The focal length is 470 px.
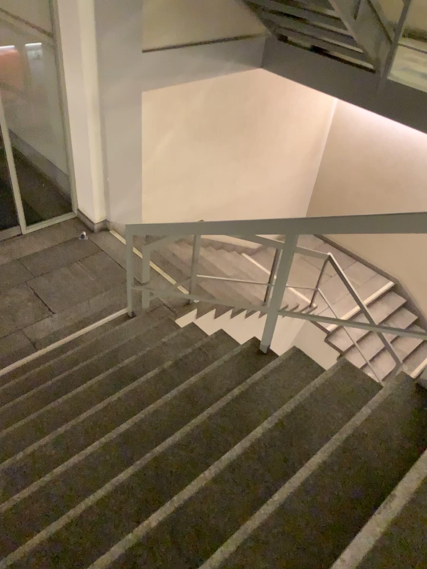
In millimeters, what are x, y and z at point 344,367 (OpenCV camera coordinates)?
(675, 452, 2400)

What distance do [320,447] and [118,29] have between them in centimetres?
384

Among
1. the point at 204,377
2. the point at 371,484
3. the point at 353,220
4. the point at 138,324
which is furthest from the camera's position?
the point at 138,324

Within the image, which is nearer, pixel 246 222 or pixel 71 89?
pixel 246 222

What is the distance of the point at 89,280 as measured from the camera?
15.2ft

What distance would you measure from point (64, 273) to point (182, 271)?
1241mm

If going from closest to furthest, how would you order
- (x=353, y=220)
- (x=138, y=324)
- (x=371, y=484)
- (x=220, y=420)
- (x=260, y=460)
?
(x=371, y=484)
(x=260, y=460)
(x=353, y=220)
(x=220, y=420)
(x=138, y=324)

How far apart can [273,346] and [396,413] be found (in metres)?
0.79

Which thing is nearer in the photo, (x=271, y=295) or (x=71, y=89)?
(x=271, y=295)

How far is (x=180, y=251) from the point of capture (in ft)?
14.5

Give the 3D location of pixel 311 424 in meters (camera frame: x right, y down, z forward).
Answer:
(0.44, 0.66, 2.10)

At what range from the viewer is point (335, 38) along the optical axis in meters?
4.25

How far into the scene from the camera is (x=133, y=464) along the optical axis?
2.13 m

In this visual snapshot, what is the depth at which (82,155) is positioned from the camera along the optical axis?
4.73 meters

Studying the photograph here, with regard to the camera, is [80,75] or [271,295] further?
[80,75]

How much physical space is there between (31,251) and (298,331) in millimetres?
3414

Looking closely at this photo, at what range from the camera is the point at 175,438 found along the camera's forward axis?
226cm

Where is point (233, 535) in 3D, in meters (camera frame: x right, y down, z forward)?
(0.07, 0.86, 1.58)

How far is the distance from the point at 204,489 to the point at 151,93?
402 centimetres

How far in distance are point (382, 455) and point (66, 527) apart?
50.2 inches

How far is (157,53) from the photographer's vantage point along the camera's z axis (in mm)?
4582

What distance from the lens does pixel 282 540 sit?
5.13 feet

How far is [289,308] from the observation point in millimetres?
2578
